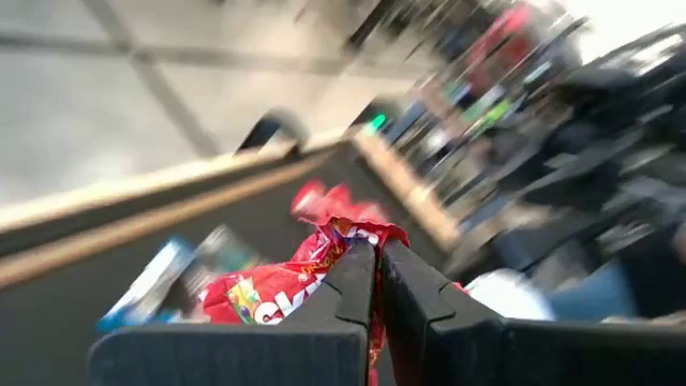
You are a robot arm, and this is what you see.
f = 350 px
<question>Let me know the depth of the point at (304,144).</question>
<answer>58.3 cm.</answer>
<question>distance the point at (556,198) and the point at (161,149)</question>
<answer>163.7 cm.</answer>
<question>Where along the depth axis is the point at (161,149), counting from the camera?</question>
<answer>155.6 cm.</answer>
